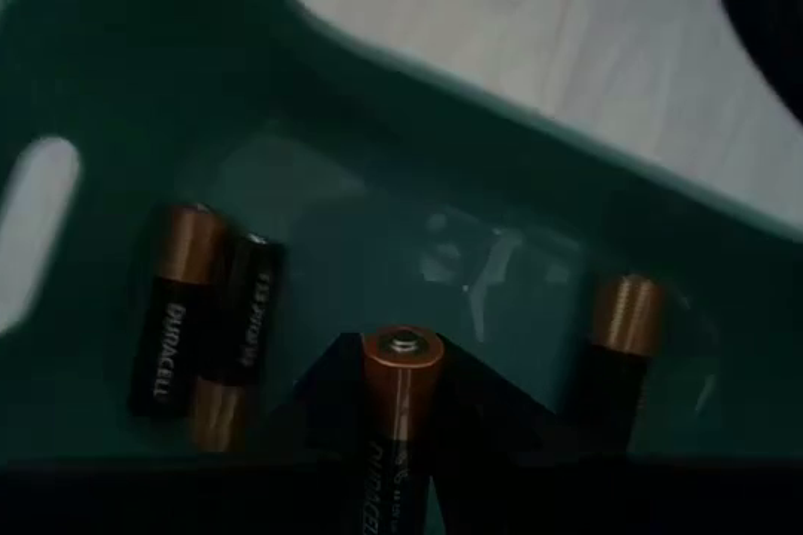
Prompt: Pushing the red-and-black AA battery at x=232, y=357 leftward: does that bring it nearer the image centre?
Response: No.

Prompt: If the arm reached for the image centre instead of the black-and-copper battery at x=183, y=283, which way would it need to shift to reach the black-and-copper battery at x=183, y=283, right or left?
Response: Left.

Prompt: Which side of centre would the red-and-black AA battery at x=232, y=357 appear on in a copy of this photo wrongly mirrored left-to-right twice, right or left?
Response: Left.

